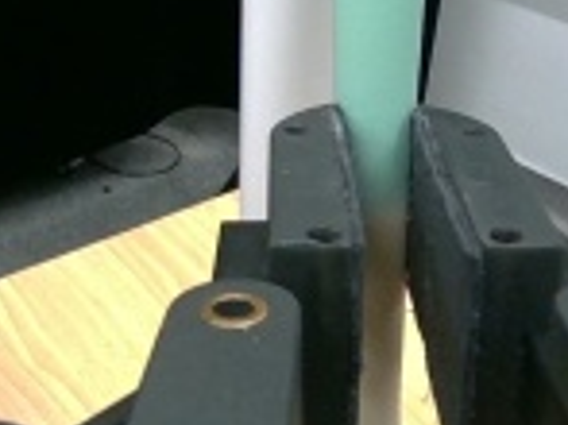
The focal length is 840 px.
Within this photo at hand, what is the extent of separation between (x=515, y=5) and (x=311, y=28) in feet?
5.362

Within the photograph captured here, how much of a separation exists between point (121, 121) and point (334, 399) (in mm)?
1785

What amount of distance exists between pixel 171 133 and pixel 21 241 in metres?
0.509

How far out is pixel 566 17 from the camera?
1589mm

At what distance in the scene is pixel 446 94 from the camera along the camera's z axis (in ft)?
6.223

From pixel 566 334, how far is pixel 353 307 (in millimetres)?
19

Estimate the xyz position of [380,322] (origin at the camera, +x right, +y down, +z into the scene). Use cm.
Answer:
(1.3, 1.5, 11.6)

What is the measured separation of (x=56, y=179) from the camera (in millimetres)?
1854

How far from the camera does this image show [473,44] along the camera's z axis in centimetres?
178.8

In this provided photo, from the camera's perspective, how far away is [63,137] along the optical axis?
173.7cm

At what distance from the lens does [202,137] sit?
2.035m

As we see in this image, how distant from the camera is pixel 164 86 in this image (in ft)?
6.053

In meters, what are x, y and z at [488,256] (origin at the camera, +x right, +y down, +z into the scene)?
(0.018, 0.004, 0.075)

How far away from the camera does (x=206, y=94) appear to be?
6.356ft

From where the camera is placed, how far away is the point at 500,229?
0.257 ft

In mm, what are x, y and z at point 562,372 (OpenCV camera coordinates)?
(23, 13, 70)

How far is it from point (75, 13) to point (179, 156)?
0.456 metres
